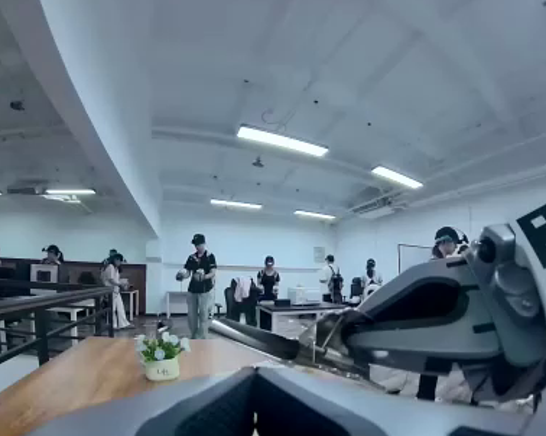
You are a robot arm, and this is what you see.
> Report the depth value at the spot at pixel [318, 172]. Measure in metres. Just the number.
4.24
> between the spot at pixel [324, 241] and the spot at pixel [158, 83] which is further from camera
spot at pixel [324, 241]
> What's the depth of the spot at pixel [386, 96] in this frame? Measure in metres. Just the number.
2.52
> What's the camera's distance to the spot at pixel [172, 160]? Measure in metres. Just the number.
3.63
> Estimate the distance between the camera and the spot at pixel [149, 246]. Measure in metres. Just the number.
4.55
